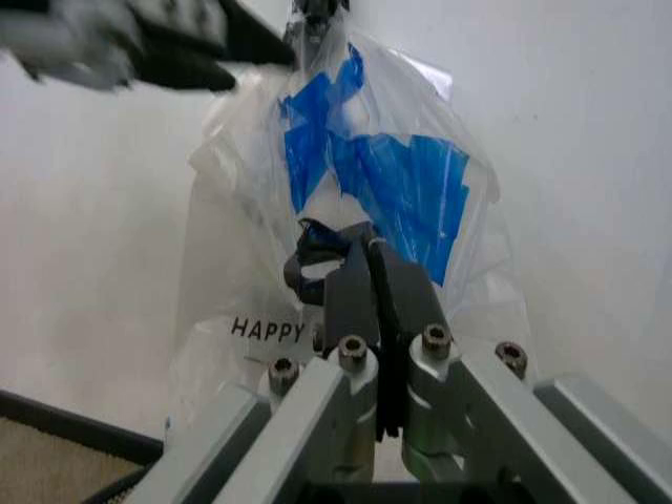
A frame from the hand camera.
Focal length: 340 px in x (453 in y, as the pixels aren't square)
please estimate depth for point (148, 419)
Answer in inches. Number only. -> 24.6
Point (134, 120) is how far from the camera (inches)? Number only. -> 20.4
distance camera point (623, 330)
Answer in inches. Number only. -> 15.1
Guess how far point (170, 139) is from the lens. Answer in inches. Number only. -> 19.9
